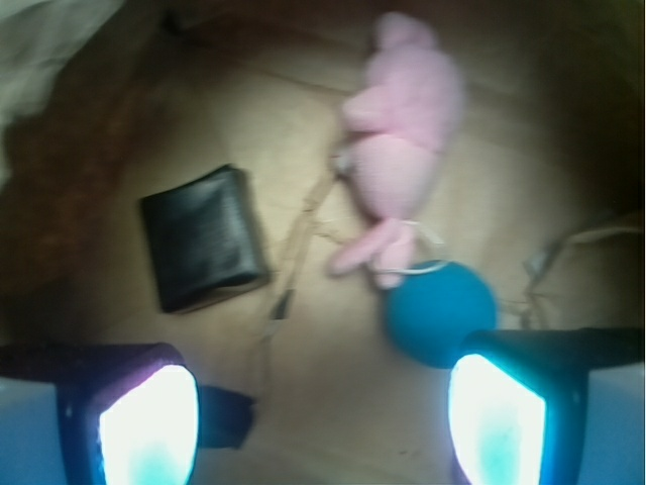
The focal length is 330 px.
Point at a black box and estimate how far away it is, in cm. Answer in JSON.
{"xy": [203, 237], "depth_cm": 12.7}
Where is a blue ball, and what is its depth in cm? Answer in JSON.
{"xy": [438, 312], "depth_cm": 11.7}
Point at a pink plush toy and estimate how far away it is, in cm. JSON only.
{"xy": [399, 152], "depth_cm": 11.6}
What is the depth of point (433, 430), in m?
0.142
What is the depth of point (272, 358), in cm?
14.6
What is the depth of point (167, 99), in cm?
15.3
